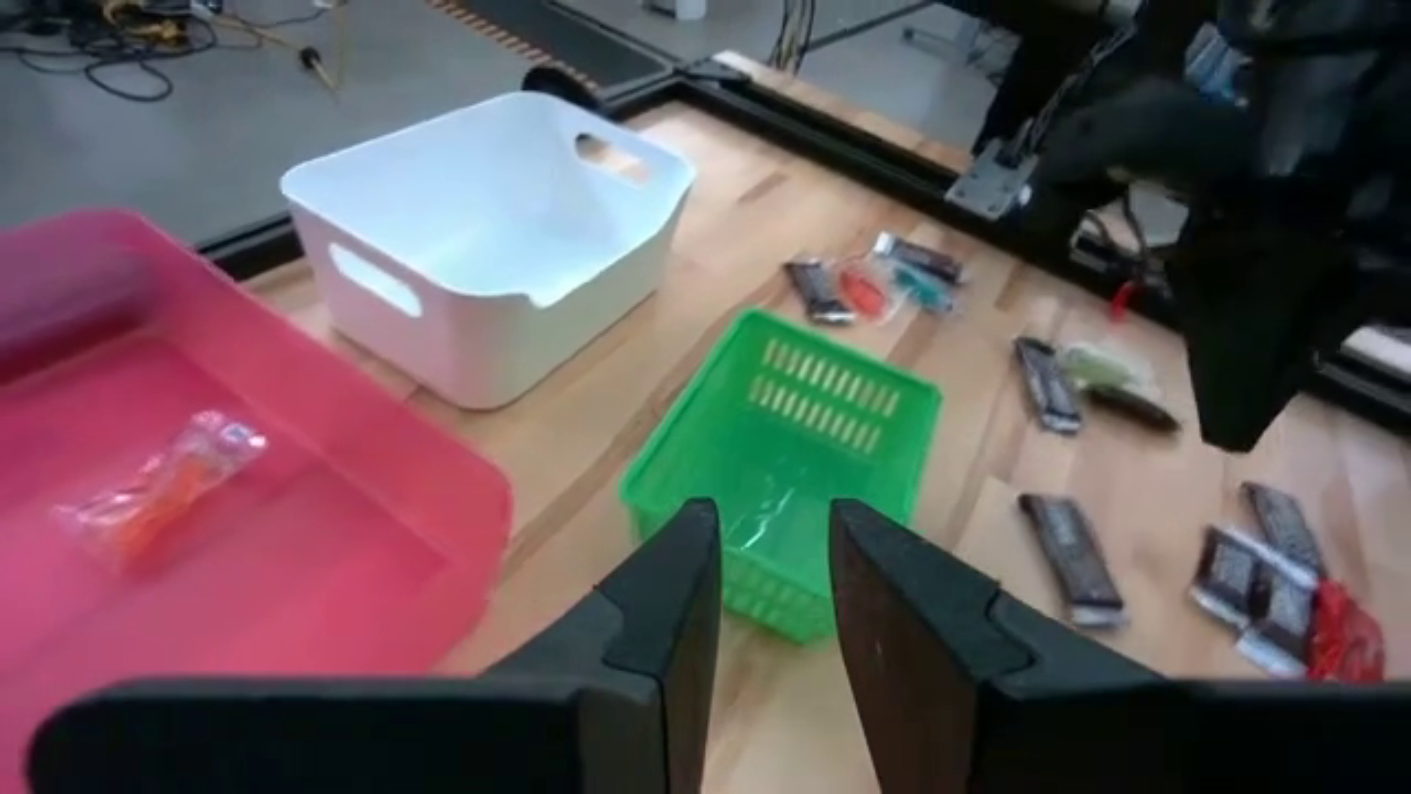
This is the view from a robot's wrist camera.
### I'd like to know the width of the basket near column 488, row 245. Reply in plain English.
The true width of the basket near column 488, row 245 is 21.2 cm.

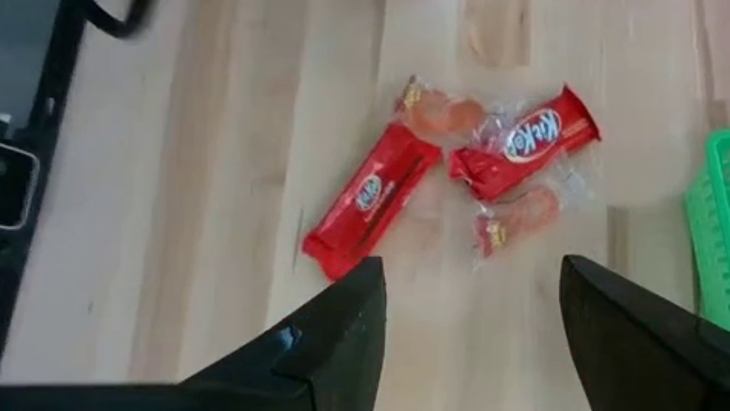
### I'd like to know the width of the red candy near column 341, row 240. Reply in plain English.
The true width of the red candy near column 341, row 240 is 3.1 cm.

